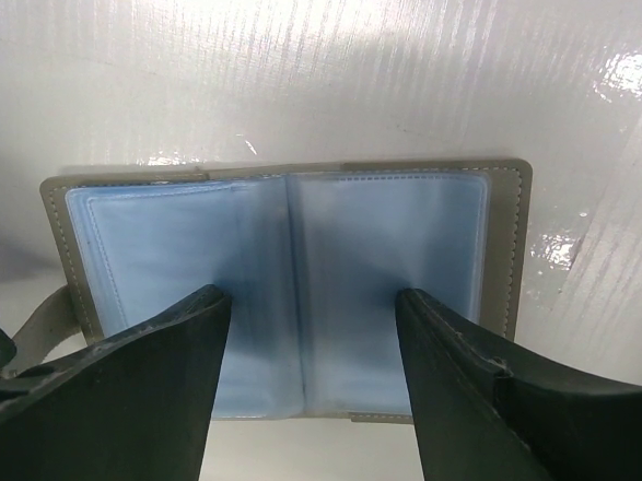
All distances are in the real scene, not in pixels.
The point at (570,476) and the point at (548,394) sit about 1.1 cm from each other.
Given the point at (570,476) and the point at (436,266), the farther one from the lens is the point at (436,266).
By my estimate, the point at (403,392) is 16.6 cm from the camera.
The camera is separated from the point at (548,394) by 5.5 cm.
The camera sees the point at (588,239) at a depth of 14.1 cm.
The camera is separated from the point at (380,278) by 14.6 cm.
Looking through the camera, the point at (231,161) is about 14.0 cm away.
